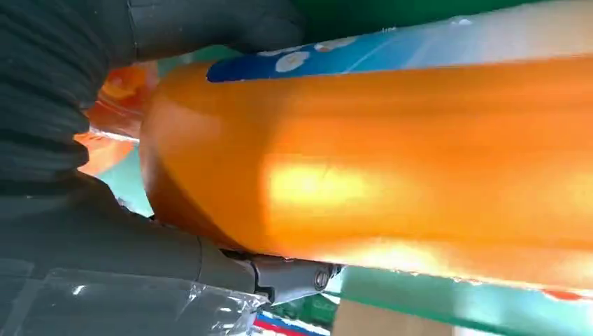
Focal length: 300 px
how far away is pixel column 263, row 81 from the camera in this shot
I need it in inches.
3.7 inches
